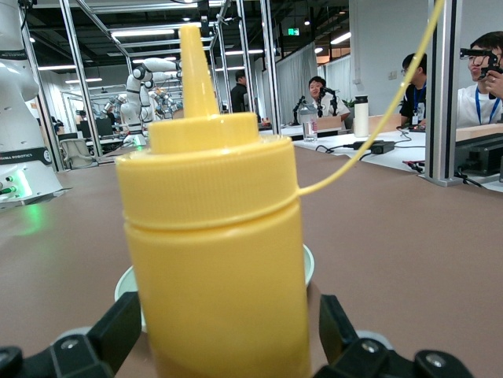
If only the left half of the picture were kept, would the part of the plate @ x=126, y=283 be cropped out?
[1] yes
[2] no
2
To hold on to the part of the plate @ x=126, y=283 with a single half-width crop, which side should I cut away, right or left?
[1] left
[2] right
2
